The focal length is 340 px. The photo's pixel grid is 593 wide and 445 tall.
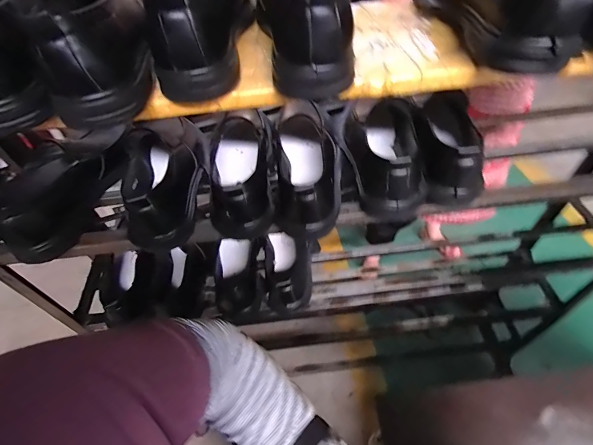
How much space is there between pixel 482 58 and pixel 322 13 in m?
0.183

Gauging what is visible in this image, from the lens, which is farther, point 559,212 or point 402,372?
point 402,372

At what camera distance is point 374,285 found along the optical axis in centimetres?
70.8

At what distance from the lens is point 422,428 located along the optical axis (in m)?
0.618

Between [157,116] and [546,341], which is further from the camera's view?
[546,341]

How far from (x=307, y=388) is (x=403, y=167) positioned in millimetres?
1103

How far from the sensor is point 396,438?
2.088 ft

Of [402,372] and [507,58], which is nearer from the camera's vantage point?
[507,58]

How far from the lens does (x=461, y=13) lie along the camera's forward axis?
1.249 feet

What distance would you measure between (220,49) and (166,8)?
0.073 meters

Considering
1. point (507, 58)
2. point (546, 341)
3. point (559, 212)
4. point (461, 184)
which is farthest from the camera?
point (546, 341)

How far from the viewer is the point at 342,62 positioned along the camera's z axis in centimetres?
31.0

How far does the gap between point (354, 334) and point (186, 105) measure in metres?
0.768

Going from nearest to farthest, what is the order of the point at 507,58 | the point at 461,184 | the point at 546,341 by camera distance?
the point at 507,58
the point at 461,184
the point at 546,341

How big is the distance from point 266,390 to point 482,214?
0.969 meters

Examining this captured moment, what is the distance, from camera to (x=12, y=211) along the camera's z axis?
438 millimetres

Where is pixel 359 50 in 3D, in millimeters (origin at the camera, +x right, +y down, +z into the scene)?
(74, -200, 389)

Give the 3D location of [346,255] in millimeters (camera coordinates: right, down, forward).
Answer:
(114, 75, 765)

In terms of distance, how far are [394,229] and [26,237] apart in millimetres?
1152

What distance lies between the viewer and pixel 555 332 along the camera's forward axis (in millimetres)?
1221

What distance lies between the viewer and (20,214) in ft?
1.473

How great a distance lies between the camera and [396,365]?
50.67 inches

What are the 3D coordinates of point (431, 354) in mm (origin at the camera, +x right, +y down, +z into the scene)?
(503, 491, 1250)
